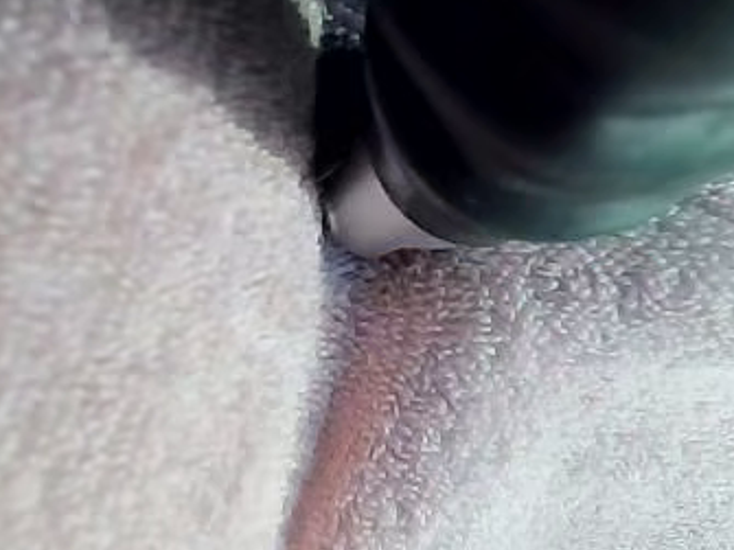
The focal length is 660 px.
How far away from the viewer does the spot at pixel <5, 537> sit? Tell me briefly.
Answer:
Measured from the camera, the spot at pixel <5, 537> is 7.3 cm away.
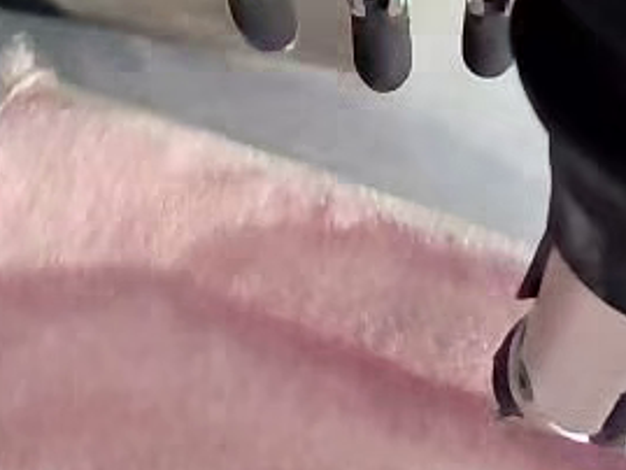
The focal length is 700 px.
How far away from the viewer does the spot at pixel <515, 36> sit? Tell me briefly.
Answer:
Measured from the camera, the spot at pixel <515, 36> is 7.2 cm away.
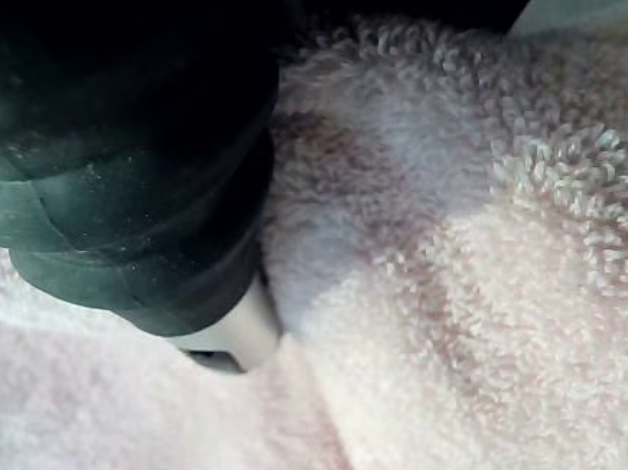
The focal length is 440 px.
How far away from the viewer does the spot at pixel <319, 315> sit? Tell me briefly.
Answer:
Measured from the camera, the spot at pixel <319, 315> is 9.2 cm away.
